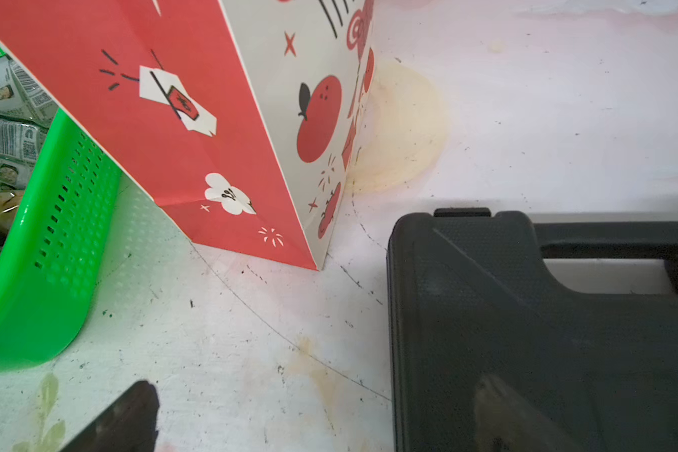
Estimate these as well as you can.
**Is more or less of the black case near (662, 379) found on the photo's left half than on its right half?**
Less.

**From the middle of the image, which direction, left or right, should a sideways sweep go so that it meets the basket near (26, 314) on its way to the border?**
Left.

